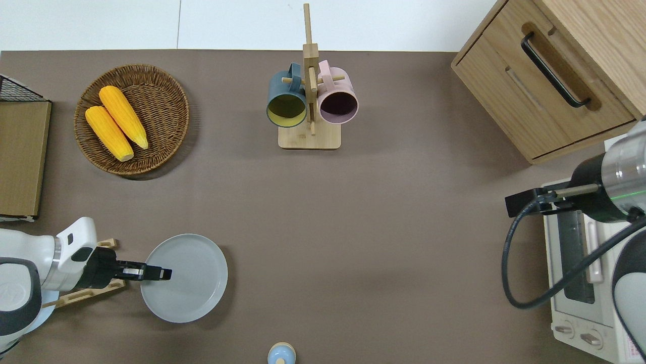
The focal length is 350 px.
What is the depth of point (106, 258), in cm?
62.6
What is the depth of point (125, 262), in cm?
66.7
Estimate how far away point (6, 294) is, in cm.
46.7
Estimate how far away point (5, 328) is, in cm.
45.6
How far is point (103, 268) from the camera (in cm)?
61.6
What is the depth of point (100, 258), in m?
0.618
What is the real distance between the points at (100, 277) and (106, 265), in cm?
2.3
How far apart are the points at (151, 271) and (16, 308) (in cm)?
21.8
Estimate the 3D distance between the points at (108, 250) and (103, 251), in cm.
0.9
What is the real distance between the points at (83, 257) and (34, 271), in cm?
6.7
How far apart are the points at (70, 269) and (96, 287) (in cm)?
7.2
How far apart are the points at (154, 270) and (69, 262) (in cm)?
15.6
